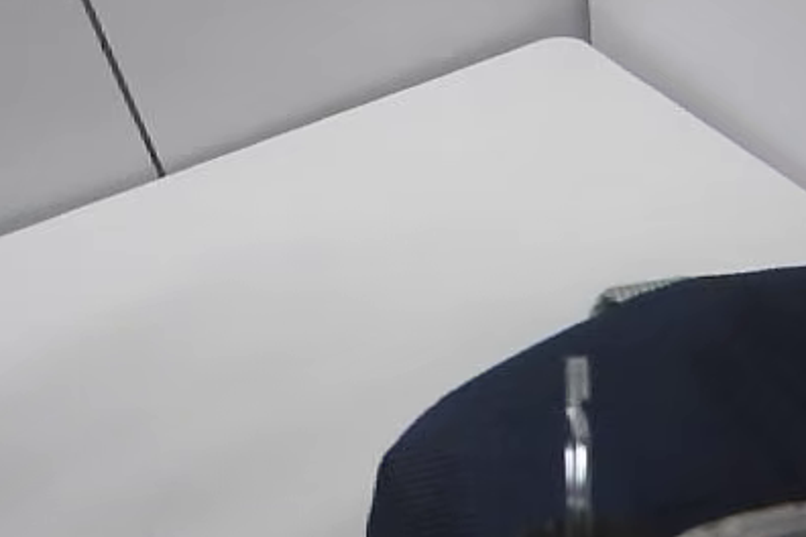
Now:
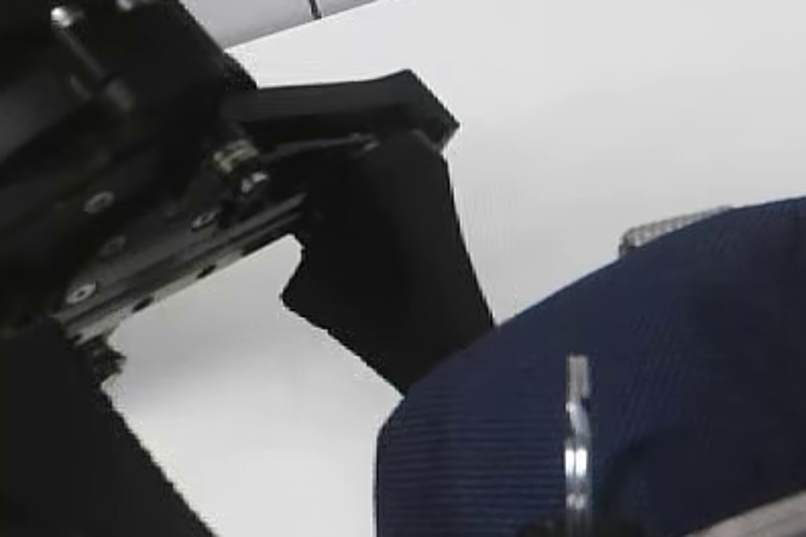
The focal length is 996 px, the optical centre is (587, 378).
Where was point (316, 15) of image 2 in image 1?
[160, 173]
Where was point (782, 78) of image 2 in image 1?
[610, 210]
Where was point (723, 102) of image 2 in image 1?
[559, 236]
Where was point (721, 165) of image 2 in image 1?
[561, 295]
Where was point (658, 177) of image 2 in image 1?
[504, 310]
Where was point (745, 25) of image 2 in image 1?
[574, 163]
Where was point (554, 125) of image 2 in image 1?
[402, 267]
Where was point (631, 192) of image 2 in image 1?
[480, 326]
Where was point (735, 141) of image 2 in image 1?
[573, 271]
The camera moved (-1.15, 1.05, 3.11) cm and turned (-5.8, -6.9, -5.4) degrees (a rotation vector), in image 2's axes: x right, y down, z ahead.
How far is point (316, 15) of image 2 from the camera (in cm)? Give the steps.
Same point in image 1: (160, 173)
Lens distortion: small
Corrected for the turn = (160, 173) rotated by (5.8, 6.9, 5.4) degrees = (311, 43)
Disparity in y = 43 - 15 = 28 px
Pixels from centre = 43 - 378 = -335 px
Depth = (focal length * move down - pixels from centre * move ahead) / disparity = (996 * 1.05 - (-335) * 3.11) / 28 = (1045.8 - (-1041.85)) / 28 = 2087.65 / 28 = 74.6 cm
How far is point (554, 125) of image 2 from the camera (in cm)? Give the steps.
Same point in image 1: (402, 267)
Lens distortion: small
Corrected for the turn = (402, 267) rotated by (5.8, 6.9, 5.4) degrees = (538, 154)
Disparity in y = 154 - 125 = 29 px
Pixels from centre = 154 - 378 = -224 px
Depth = (focal length * move down - pixels from centre * move ahead) / disparity = (996 * 1.05 - (-224) * 3.11) / 29 = (1045.8 - (-696.64)) / 29 = 1742.44 / 29 = 60.1 cm
